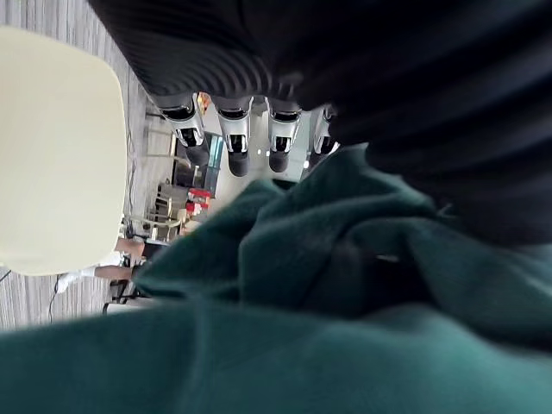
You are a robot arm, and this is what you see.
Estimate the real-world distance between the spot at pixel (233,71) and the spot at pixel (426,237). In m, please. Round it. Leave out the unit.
0.07
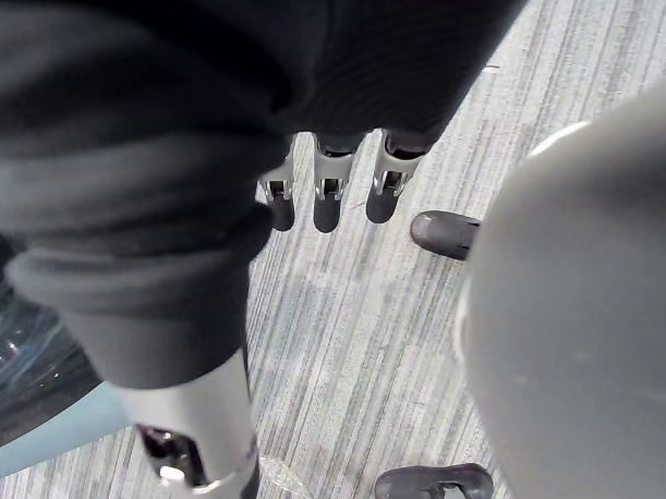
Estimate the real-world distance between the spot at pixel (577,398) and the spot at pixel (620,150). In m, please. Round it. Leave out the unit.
0.10
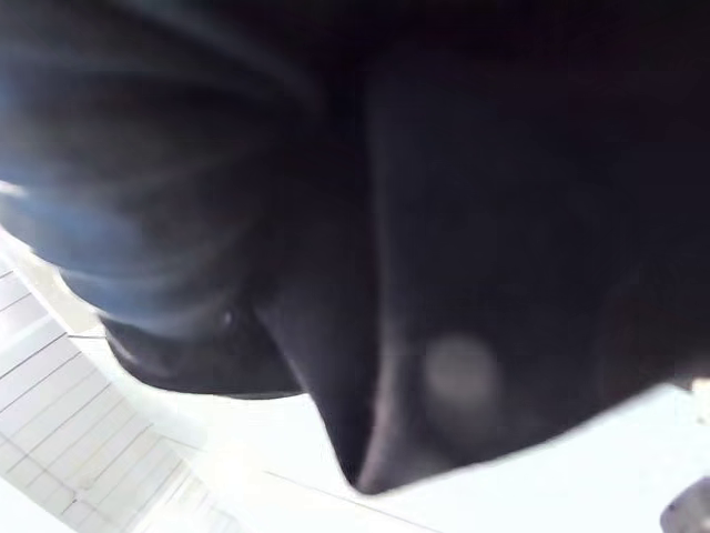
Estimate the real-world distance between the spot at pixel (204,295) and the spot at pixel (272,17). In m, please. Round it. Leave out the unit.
0.05
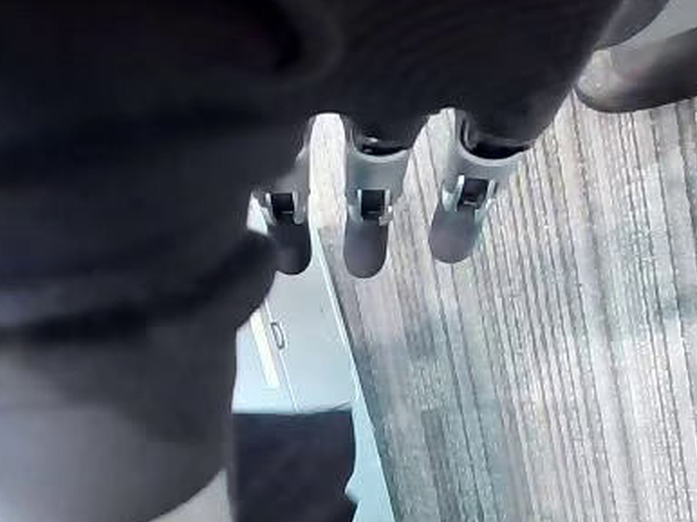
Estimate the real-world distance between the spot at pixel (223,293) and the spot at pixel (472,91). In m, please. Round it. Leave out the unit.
0.04
